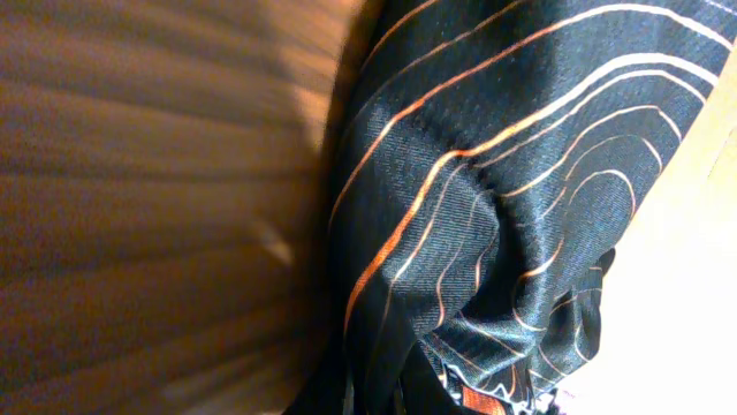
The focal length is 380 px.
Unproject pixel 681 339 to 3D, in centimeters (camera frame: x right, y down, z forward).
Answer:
(62.6, 26.6, 74.9)

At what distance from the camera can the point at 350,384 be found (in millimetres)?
66

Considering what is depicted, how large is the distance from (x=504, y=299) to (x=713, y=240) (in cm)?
84.6

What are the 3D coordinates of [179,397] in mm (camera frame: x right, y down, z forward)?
(-32, 32, 62)

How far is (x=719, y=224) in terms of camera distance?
2.315 feet

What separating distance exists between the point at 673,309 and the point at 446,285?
0.89 meters

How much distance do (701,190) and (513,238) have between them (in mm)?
842

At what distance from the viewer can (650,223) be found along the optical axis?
0.76m

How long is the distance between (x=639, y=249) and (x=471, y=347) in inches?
32.84

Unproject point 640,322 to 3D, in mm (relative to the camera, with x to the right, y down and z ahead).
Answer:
(567, 240, 780)

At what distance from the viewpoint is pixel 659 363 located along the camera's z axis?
0.77 m

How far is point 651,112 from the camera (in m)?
0.15

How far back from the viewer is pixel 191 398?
6.4cm

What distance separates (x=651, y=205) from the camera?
75.4 centimetres

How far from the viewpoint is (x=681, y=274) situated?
738 mm

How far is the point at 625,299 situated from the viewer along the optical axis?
2.585 ft
